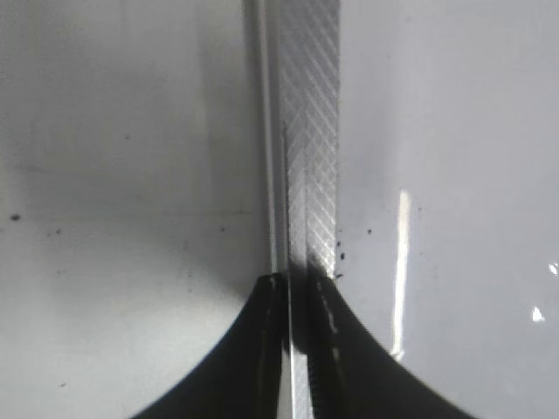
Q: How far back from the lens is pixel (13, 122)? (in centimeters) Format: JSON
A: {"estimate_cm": 9.1}
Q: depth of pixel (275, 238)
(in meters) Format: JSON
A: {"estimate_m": 0.120}
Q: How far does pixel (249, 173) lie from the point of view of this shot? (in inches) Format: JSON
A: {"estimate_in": 4.4}
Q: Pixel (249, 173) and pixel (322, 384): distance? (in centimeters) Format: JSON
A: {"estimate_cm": 5.4}
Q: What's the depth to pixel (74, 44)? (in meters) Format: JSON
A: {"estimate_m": 0.090}
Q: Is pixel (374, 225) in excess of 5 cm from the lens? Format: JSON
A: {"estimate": true}
